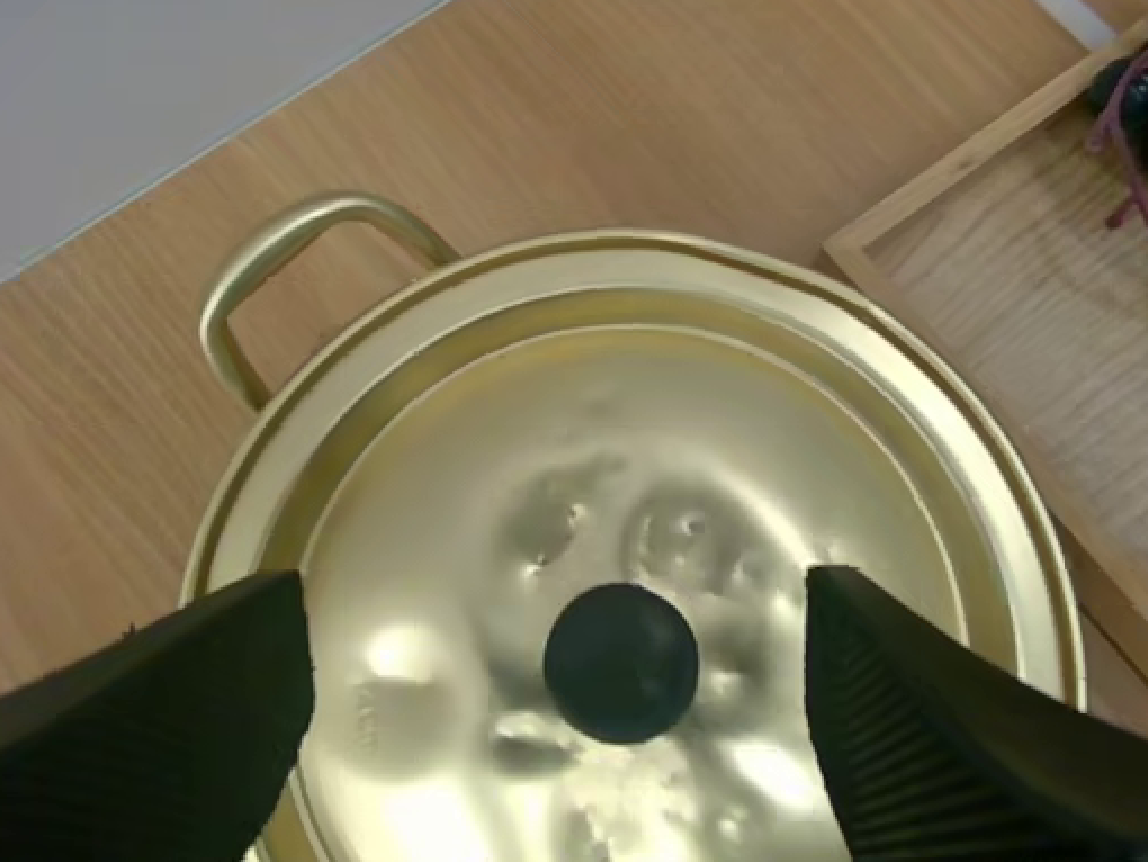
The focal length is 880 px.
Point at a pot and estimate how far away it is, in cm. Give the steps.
Location: (680, 421)
Opposite edges: (192, 561), (1061, 561)
Size in pixels = 1061 - 192 = 869 px
Real size ≈ 16.5 cm
Depth = focal length × real size / size in pixels = 880 × 16.5 / 869 = 16.7 cm
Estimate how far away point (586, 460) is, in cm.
17.4
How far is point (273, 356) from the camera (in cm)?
25.5
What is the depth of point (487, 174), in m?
0.270
